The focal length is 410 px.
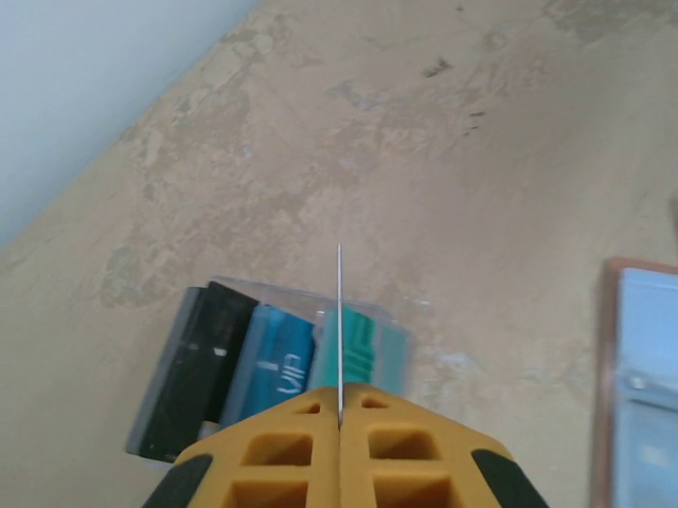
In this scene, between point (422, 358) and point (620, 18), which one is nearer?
point (422, 358)

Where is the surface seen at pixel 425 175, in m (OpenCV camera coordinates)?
(0.073, -0.061, 0.333)

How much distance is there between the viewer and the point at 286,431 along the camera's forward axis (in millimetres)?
71

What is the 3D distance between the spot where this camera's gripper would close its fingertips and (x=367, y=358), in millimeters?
145

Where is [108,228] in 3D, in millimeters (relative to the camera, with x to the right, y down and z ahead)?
(-203, -21, 369)

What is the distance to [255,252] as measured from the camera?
0.33 metres

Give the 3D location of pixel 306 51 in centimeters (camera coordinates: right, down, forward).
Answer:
(-3.1, -22.0, 45.1)

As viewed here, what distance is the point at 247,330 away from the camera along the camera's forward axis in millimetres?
235

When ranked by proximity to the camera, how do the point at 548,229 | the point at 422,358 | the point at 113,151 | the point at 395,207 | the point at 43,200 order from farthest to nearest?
the point at 43,200 > the point at 113,151 > the point at 395,207 > the point at 548,229 > the point at 422,358

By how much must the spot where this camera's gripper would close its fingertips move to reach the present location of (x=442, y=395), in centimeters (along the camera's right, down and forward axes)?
(6.3, 5.2, 15.2)

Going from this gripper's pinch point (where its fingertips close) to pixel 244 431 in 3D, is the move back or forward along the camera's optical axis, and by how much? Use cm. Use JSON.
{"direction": "back", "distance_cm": 2.4}

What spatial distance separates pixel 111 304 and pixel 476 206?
29.3cm

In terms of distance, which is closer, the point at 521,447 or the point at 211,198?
the point at 521,447

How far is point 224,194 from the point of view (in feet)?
1.19

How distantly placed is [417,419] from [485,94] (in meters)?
0.36

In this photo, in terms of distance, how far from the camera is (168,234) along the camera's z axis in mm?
352

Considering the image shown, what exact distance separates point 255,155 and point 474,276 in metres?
0.22

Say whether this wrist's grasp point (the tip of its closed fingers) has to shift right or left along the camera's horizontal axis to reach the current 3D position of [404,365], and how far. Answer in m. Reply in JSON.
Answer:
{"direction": "right", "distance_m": 0.042}

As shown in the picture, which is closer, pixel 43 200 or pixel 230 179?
pixel 230 179

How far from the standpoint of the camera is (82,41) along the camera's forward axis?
42.7cm

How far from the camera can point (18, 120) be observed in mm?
408

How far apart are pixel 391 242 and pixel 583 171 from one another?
0.505 feet

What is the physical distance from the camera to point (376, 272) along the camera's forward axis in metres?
0.30

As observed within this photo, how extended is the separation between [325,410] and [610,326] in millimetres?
241

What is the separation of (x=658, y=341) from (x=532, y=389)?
75 millimetres

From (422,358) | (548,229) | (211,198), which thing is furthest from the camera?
(211,198)

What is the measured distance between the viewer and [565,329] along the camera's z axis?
0.25m
